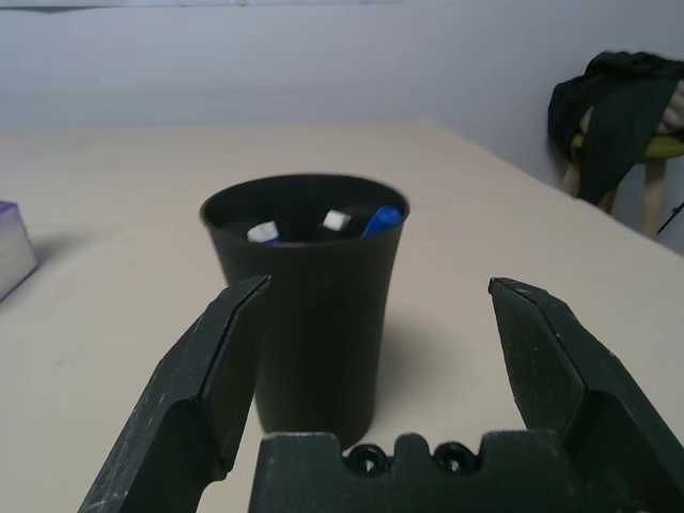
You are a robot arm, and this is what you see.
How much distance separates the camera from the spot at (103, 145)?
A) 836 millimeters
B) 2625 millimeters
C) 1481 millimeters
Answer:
A) 836 millimeters
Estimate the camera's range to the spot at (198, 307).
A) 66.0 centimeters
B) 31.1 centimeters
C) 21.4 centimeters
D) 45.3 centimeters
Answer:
B) 31.1 centimeters
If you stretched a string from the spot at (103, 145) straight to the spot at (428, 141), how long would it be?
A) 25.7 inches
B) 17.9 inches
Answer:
A) 25.7 inches
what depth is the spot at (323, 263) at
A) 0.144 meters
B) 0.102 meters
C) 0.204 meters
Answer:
A) 0.144 meters
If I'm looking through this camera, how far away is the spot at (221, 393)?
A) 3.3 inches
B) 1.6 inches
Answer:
A) 3.3 inches
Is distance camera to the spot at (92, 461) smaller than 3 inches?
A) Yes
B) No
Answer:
B) No
